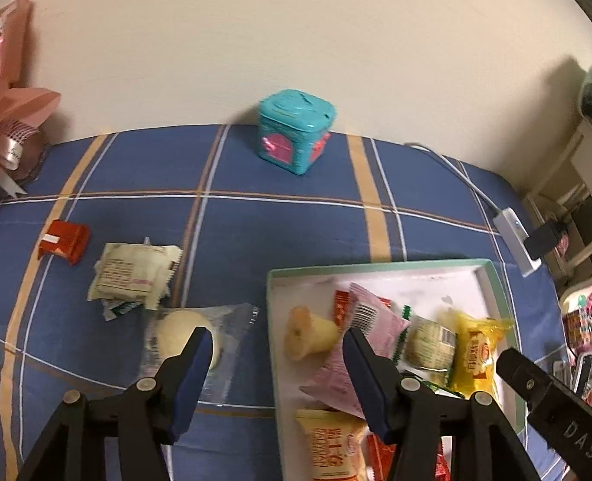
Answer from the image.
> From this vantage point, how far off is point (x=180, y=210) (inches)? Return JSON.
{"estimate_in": 11.3}
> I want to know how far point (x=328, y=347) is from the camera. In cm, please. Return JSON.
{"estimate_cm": 20.9}
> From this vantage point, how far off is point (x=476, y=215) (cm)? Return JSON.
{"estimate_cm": 37.1}
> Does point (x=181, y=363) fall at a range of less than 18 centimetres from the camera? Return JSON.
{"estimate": true}
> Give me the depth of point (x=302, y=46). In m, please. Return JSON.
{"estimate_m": 0.297}
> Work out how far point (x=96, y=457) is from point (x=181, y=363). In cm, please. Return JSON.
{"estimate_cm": 4.7}
